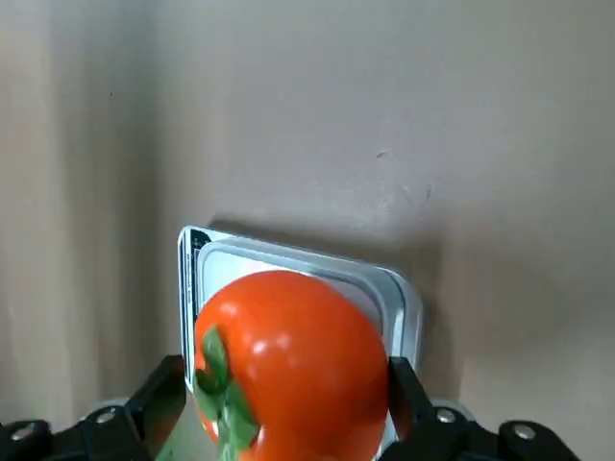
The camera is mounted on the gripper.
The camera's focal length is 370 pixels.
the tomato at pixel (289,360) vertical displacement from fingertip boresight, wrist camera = up: 0.7 in
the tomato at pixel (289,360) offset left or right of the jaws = right: 0.1 in
